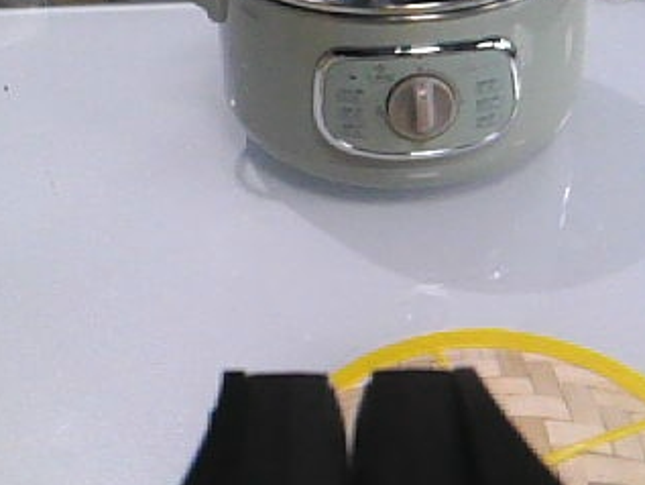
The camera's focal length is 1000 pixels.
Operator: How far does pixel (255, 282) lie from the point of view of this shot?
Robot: Depth: 0.588 m.
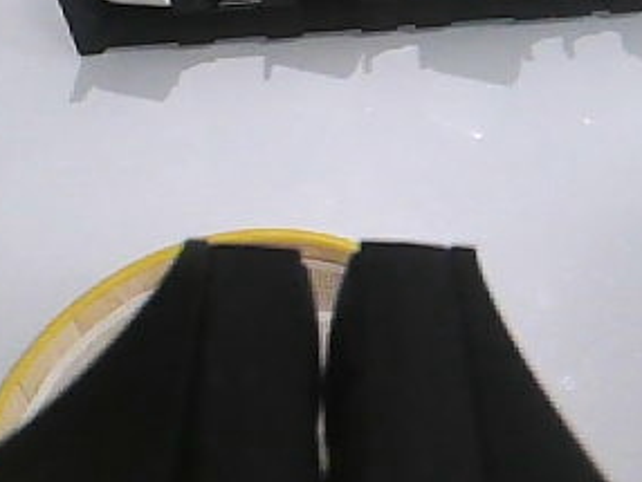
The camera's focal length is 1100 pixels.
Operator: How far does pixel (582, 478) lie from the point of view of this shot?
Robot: Depth: 0.084 m.
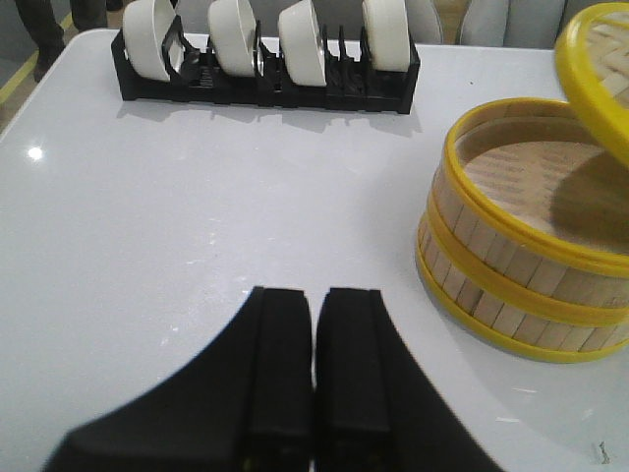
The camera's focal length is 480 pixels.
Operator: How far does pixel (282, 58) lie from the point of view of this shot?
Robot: Depth: 0.676 m.
